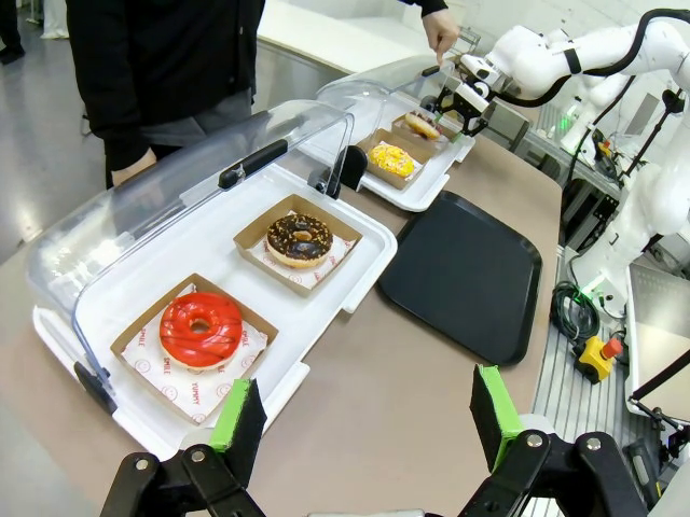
Point (58, 331) and point (159, 83) differ in depth, and the closer of them is point (58, 331).
Point (332, 424) lies at roughly 415 mm from the camera.
The actual distance between point (382, 30) and point (133, 317) is close to 1763 mm.
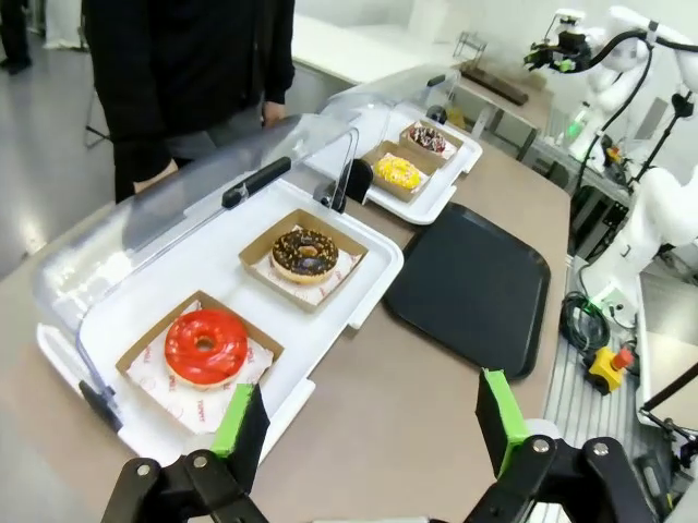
Point (225, 494) and point (23, 239) differ in depth, and the closer of them is point (225, 494).
Point (362, 490) lies at roughly 380 mm from the camera.
The actual distance between point (520, 469) and point (531, 34) is close to 2912 mm.
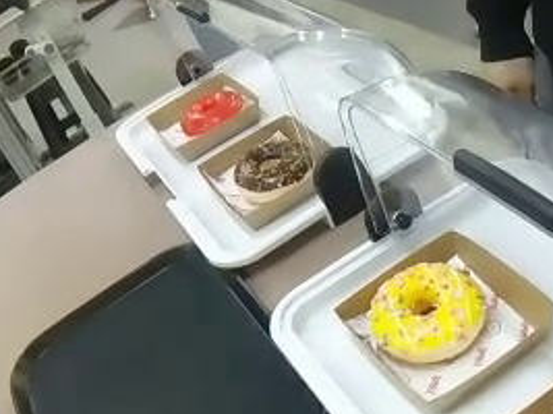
Point (19, 48) and point (181, 334) differ in depth, and the closer of them is point (181, 334).
Point (92, 154) lies at roughly 1104 mm from the camera.
The actual distance between point (19, 48) and point (92, 154) is close to 1499 mm.
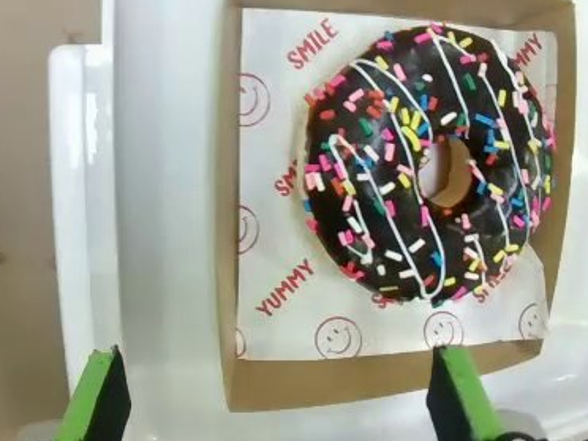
Point (26, 307) lies at roughly 191 mm from the camera.
The actual distance between point (150, 274) and point (486, 155) is close to 119 mm.
